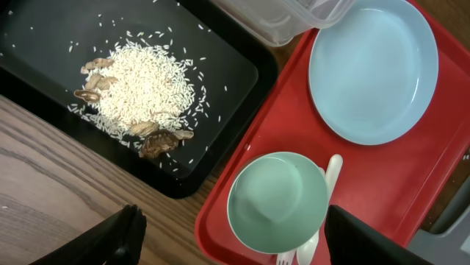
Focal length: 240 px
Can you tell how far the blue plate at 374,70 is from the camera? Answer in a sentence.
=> The image puts the blue plate at 374,70 at a depth of 31.4 centimetres.
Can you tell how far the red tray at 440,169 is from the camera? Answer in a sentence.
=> The image puts the red tray at 440,169 at a depth of 35.2 centimetres.
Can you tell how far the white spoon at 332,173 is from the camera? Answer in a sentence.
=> The image puts the white spoon at 332,173 at a depth of 31.8 centimetres.
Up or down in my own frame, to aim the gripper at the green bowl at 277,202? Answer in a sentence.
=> To aim directly at the green bowl at 277,202, the end effector must shift, in its own frame, down.
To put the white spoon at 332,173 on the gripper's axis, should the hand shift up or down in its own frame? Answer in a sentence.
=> In the end effector's frame, pointing straight at the white spoon at 332,173 requires the gripper to move down.
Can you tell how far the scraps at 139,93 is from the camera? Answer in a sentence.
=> The image puts the scraps at 139,93 at a depth of 26.2 centimetres.
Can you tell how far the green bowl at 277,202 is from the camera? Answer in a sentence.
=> The image puts the green bowl at 277,202 at a depth of 31.2 centimetres.
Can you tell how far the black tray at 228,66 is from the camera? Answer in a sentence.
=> The image puts the black tray at 228,66 at a depth of 28.0 centimetres.
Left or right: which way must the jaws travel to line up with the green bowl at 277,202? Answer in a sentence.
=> In this image, the green bowl at 277,202 sits on the gripper's right.
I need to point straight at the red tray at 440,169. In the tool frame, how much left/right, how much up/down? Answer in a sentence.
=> In the end effector's frame, pointing the fingers straight at the red tray at 440,169 calls for a shift of 30.8 centimetres right and 13.2 centimetres down.
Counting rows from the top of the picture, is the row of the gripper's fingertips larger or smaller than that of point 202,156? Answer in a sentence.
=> The row number is larger for the gripper's fingertips.
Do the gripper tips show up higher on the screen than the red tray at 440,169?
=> No.
